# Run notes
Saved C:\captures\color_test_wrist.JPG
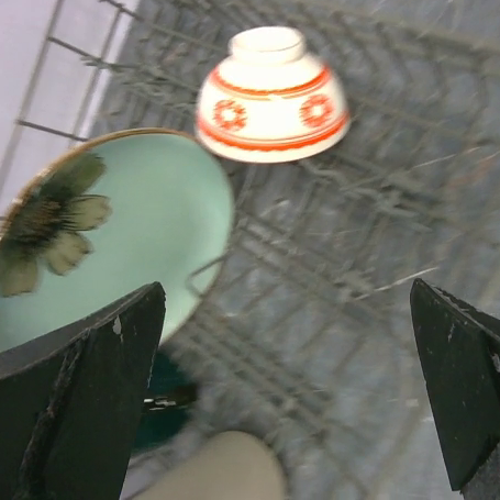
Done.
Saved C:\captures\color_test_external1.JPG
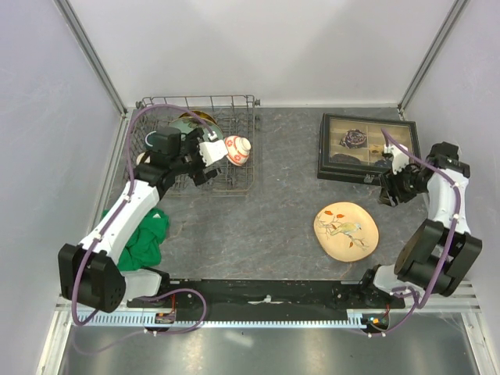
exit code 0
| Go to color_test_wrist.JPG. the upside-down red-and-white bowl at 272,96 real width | 10.0 centimeters. |
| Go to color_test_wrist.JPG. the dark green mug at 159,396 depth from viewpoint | 35.6 centimeters. |
